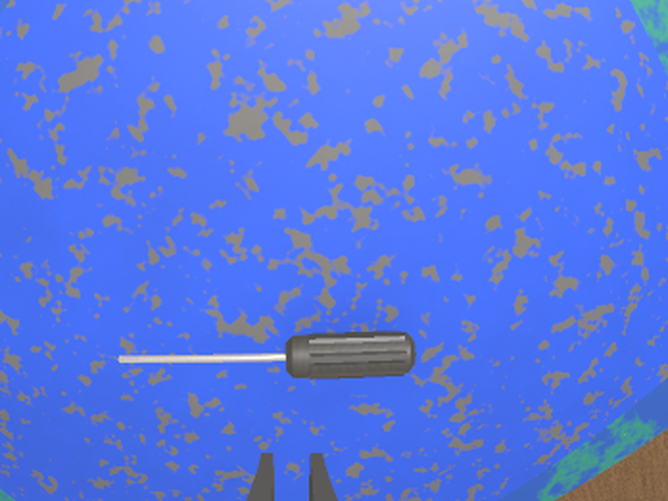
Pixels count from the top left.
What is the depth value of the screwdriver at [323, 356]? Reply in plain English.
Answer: In this image, the depth of the screwdriver at [323, 356] is roughly 19.2 cm.
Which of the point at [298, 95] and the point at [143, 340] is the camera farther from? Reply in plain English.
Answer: Between the point at [298, 95] and the point at [143, 340], the object deeper in the scene is the point at [143, 340].
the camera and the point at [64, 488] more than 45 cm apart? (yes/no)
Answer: No.
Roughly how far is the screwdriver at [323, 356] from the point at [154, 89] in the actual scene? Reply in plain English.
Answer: Measured point to point, the screwdriver at [323, 356] and the point at [154, 89] are 12.7 cm apart.
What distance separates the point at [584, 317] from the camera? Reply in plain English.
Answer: The estimated depth of the point at [584, 317] from the camera is 22.0 cm.
